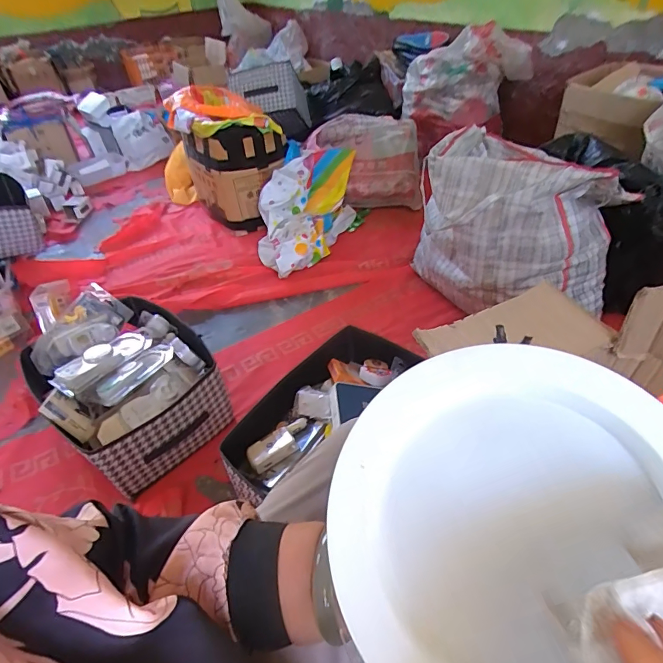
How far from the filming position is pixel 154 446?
0.866 metres

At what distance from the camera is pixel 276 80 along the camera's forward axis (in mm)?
1675

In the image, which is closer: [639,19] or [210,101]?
[639,19]

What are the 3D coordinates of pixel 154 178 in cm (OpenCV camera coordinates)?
(-92.5, -80.0, 222.5)

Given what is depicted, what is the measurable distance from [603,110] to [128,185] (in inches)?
89.17

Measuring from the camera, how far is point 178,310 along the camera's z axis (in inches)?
55.48

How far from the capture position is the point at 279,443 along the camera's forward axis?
32.06 inches

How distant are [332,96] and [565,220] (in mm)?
1588

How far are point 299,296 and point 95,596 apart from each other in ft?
3.989

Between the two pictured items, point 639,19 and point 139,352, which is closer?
point 139,352

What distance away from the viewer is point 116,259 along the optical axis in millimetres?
1718

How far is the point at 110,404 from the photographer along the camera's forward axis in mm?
878

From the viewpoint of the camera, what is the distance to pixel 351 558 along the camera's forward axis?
0.210m

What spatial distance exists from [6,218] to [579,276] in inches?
70.91

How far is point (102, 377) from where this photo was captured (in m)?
0.914

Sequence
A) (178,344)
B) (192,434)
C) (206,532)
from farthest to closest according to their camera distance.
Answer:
(178,344), (192,434), (206,532)

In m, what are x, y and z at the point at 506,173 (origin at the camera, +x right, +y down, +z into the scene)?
(0.385, -0.348, 0.941)

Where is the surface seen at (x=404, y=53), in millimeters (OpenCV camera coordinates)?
(357, -1353, 2071)

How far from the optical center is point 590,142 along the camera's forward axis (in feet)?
4.553

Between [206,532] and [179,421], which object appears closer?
[206,532]

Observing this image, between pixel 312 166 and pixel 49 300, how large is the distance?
1.015 m

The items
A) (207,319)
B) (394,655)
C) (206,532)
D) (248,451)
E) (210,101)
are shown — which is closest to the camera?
(394,655)

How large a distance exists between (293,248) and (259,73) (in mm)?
850
